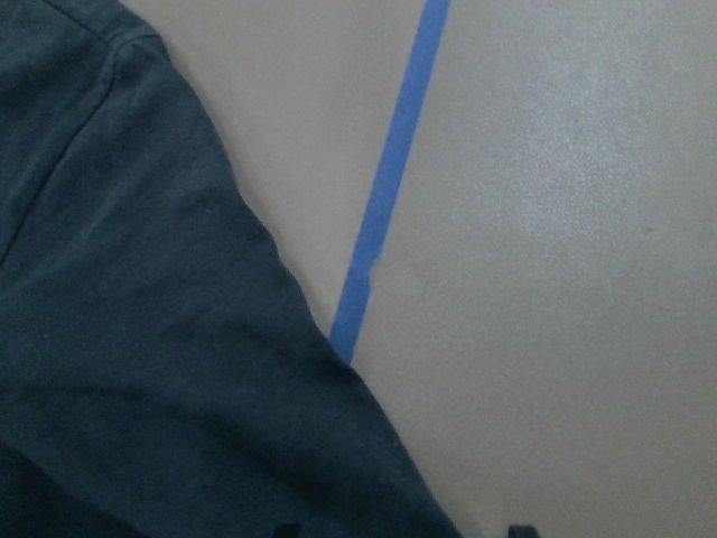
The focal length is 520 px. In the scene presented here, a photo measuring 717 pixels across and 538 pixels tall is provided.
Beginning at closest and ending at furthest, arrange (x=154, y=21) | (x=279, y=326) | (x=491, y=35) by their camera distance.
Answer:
(x=279, y=326) → (x=491, y=35) → (x=154, y=21)

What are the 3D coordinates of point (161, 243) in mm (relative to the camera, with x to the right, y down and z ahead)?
(-74, -9, 194)

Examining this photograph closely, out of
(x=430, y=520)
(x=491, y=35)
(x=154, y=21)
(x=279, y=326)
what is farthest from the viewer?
(x=154, y=21)

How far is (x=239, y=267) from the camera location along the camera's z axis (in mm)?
188

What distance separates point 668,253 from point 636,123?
48mm

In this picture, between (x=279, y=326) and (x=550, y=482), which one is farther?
(x=279, y=326)

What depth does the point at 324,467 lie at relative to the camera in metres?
0.17

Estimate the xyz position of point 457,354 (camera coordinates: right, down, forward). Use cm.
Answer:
(3.3, 2.9, 17.2)

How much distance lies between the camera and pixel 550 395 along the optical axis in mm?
164

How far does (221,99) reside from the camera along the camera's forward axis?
211 mm

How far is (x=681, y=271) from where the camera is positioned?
167 millimetres

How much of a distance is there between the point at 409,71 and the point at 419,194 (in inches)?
2.04

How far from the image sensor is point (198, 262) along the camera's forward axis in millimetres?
191

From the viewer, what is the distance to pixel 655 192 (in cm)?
17.5

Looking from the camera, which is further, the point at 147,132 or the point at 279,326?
the point at 147,132

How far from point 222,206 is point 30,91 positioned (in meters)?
0.10

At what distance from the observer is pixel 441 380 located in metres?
0.17

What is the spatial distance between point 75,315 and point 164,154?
69 millimetres

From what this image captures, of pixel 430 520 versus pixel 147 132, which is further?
pixel 147 132

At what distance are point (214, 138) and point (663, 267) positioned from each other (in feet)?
0.55

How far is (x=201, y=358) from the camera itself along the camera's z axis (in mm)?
182

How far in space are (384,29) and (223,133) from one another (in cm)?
7.7

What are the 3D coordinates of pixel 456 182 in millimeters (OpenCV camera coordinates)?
(35, -31, 188)
